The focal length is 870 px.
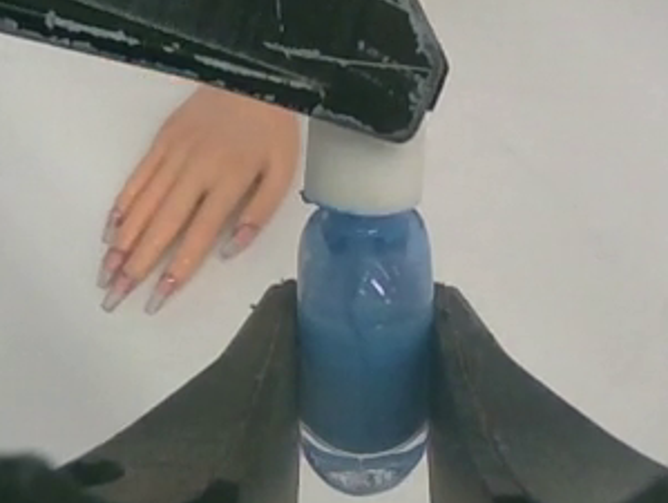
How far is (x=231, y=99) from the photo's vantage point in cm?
54.6

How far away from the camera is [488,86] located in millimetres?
635

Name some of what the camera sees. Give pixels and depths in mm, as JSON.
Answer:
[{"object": "blue bottle", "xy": [367, 376], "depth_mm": 124}]

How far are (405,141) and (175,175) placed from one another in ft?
1.388

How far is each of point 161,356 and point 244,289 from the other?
6.3 centimetres

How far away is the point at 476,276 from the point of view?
55.7 cm

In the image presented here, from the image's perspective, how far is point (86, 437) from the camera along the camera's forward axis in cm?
47.0

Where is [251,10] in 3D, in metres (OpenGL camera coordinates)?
(-0.010, 0.028, -0.101)

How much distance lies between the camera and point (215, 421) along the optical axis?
0.091 metres

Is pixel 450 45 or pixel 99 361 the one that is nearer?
pixel 99 361

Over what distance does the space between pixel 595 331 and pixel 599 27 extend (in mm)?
271

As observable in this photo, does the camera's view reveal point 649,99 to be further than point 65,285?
Yes

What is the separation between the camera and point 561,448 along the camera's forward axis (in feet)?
0.270

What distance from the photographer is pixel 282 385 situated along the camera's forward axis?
109mm

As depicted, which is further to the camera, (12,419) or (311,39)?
(12,419)

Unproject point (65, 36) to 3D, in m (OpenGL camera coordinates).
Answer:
(-0.028, 0.023, -0.092)

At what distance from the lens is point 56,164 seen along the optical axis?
541 millimetres

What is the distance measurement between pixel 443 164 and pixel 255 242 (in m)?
0.145
